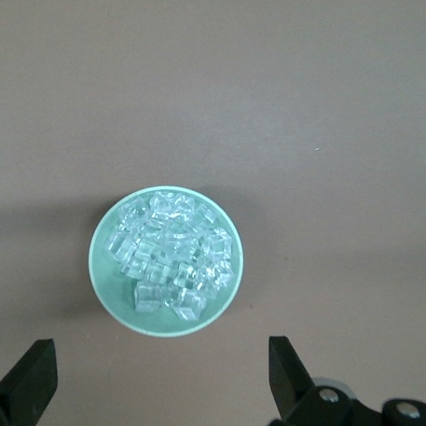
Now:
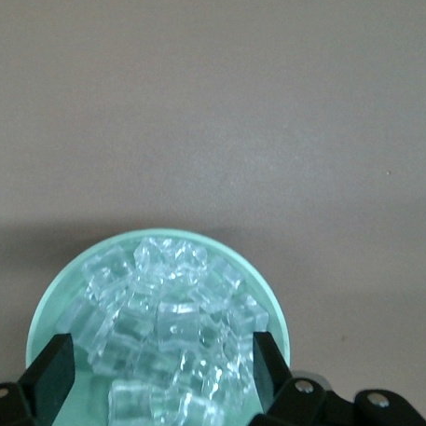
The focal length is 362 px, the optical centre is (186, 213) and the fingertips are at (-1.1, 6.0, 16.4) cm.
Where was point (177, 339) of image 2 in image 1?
[177, 255]
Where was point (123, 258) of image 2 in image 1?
[143, 204]
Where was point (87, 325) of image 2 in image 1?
[120, 248]
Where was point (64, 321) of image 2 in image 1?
[107, 245]
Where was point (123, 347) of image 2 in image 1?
[143, 261]
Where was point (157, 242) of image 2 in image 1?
[163, 195]
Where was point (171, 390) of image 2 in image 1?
[174, 287]
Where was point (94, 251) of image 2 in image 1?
[125, 200]
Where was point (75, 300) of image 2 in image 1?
[113, 232]
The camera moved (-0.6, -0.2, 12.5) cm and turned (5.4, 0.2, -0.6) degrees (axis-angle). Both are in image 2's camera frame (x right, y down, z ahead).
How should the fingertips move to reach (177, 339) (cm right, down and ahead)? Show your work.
Match in image 1: (177, 255)
Lens distortion: small
With the camera's turn undone = (177, 255) rotated by (-5.4, -0.2, 0.6) degrees = (175, 290)
Disparity in y = 290 - 339 = -49 px
Pixels from centre = 290 - 213 = 77 px
Depth = (focal length * move down - pixels from centre * move ahead) / disparity = (362 * (-0.2) - 77 * 12.5) / (-49) = (-72.4 - 962.5) / (-49) = -1034.9 / (-49) = 21.1 cm
Right of the camera = (x - centre x) * depth / focal length = (177 - 186) * 21.1 / 362 = -0.5 cm
Down from the camera = (y - centre y) * depth / focal length = (339 - 213) * 21.1 / 362 = 7.3 cm
From the fingertips = (right, down, depth) - fingertips = (-0.5, 7.3, 21.1) - (-1.1, 6.0, 16.4) = (0.6, 1.3, 4.7) cm
Is that point where the fingertips would close? no
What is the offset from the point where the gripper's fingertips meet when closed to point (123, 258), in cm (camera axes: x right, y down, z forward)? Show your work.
Match in image 1: (143, 204)
Lens distortion: small, but there's too little parallax to triangulate reliably
Estimated depth: about 19.5 cm
Right of the camera = (x - centre x) * depth / focal length = (123 - 186) * 19.5 / 362 = -3.4 cm
Down from the camera = (y - centre y) * depth / focal length = (258 - 213) * 19.5 / 362 = 2.4 cm
From the fingertips = (right, down, depth) - fingertips = (-3.4, 2.4, 19.5) - (-1.1, 6.0, 16.4) = (-2.3, -3.6, 3.1) cm
Is that point where the fingertips would close? no
